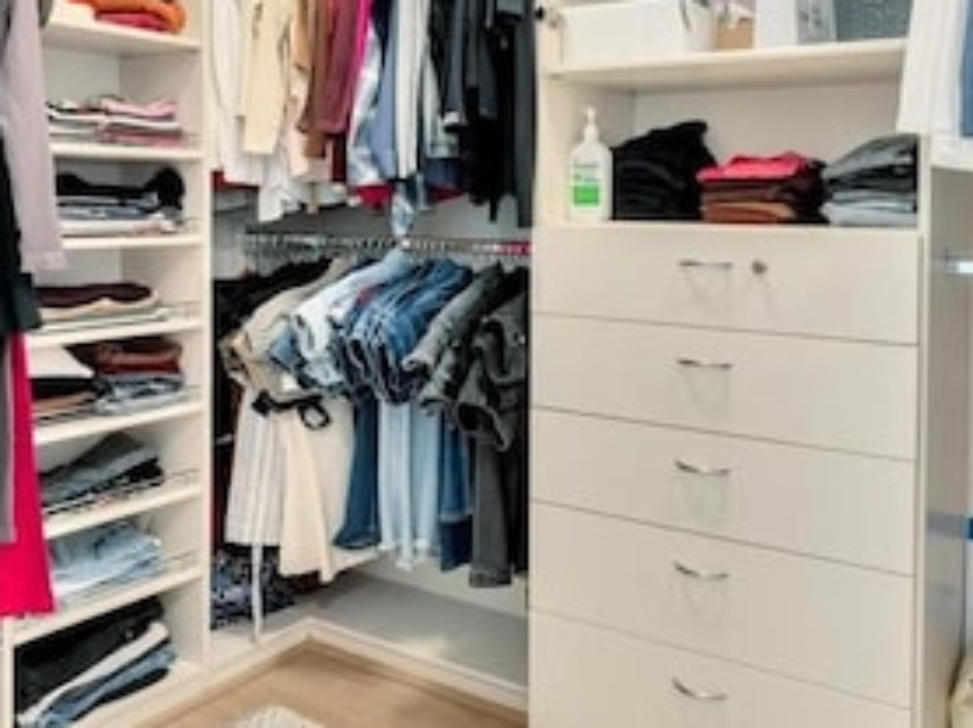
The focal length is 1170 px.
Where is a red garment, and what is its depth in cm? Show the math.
Position in the image: (22, 505)
Endpoints: (19, 337), (22, 614)
Apparent size = sqrt((22 - 19)^2 + (614 - 337)^2) = 277 px
Real size: about 45.6 cm
Depth = focal length * real size / apparent size = 1170 * 45.6 / 277 = 192.6 cm
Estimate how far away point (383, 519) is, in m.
2.381
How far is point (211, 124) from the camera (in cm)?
237.8
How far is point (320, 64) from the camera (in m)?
2.329
